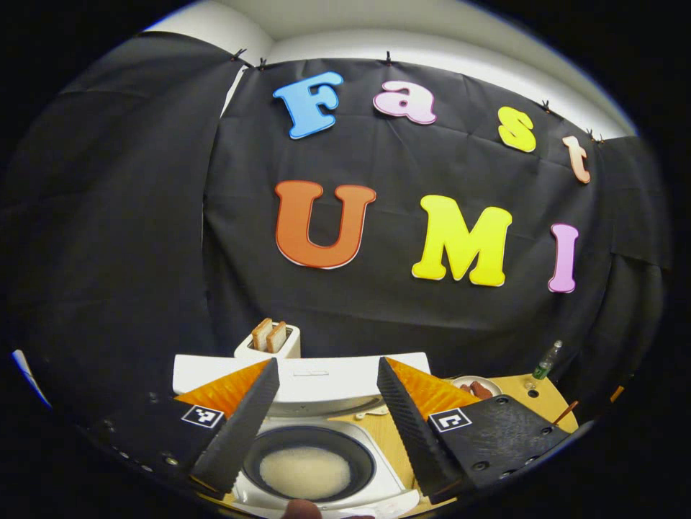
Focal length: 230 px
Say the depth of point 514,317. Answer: 23.8 in.
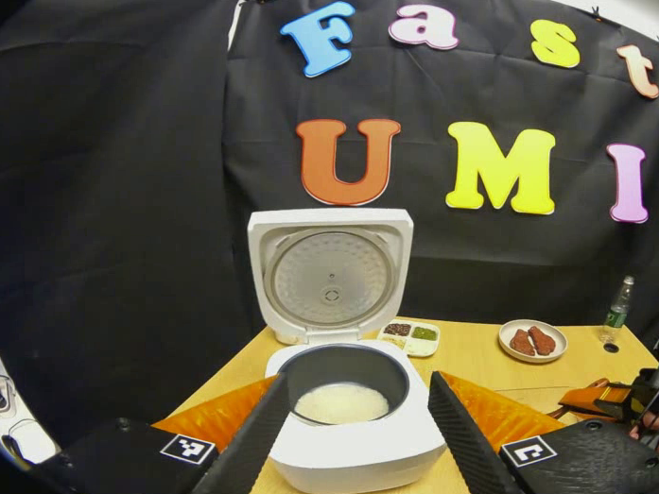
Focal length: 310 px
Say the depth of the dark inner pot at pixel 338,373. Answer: 18.2 in.
